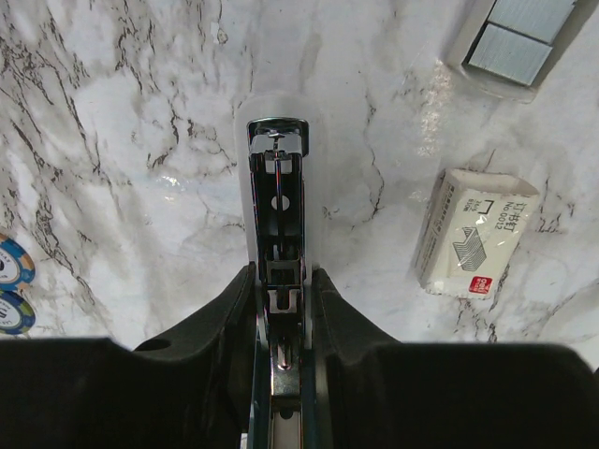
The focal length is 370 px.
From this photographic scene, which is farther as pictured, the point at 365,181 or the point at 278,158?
the point at 365,181

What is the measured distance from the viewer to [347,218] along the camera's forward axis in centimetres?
16.6

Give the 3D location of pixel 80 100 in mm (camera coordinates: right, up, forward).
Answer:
(-89, 51, 145)

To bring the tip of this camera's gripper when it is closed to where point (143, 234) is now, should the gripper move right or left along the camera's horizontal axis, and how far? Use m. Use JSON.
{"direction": "left", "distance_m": 0.071}

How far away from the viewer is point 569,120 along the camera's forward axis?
13.6 cm

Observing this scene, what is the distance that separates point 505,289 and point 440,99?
0.10 m

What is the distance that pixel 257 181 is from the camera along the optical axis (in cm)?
11.1

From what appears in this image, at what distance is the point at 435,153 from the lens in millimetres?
147

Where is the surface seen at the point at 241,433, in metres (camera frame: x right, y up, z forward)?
(-0.018, -0.062, 0.110)

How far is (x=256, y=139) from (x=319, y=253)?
79mm

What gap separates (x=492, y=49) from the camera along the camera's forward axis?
0.377 ft

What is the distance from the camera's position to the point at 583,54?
125 millimetres

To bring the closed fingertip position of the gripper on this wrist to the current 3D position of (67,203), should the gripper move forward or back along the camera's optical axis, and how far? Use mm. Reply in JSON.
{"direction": "forward", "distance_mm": 23}

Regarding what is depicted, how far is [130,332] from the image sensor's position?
0.22 m

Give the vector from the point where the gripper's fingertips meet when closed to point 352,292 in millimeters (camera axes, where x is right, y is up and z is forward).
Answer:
(32, -14, 41)

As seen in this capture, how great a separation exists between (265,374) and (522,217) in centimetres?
11.6

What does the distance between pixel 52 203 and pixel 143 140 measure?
61 mm

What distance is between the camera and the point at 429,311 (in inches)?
7.64

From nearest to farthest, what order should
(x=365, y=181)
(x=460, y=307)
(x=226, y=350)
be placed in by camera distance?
(x=226, y=350), (x=365, y=181), (x=460, y=307)

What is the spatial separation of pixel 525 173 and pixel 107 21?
0.17 meters

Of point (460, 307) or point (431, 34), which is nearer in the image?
point (431, 34)

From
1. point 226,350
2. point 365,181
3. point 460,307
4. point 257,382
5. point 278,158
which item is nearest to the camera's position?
point 226,350

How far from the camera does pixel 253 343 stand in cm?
13.1

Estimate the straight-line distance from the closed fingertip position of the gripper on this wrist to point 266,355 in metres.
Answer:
0.03

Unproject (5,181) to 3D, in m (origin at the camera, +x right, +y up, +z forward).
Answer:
(-0.137, 0.022, 0.167)

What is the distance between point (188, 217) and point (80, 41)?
0.08 m

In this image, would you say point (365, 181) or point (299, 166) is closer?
point (299, 166)
